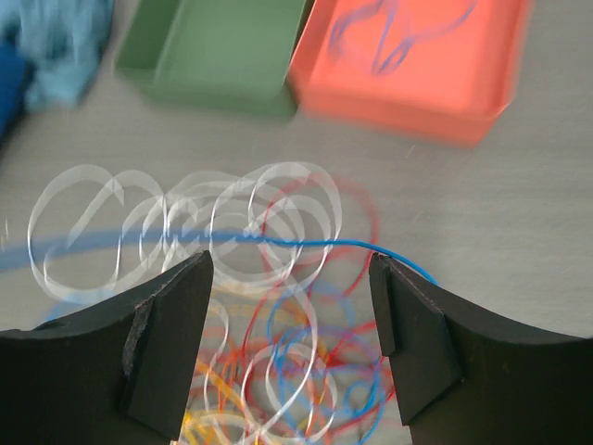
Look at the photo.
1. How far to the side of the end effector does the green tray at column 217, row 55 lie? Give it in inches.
3.6 in to the left.
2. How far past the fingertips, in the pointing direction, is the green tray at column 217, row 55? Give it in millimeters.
326 mm.
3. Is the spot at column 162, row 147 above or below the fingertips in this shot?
Above.
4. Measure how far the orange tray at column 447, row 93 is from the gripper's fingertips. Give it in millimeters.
286 mm.
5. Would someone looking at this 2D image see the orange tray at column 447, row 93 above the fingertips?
Yes.
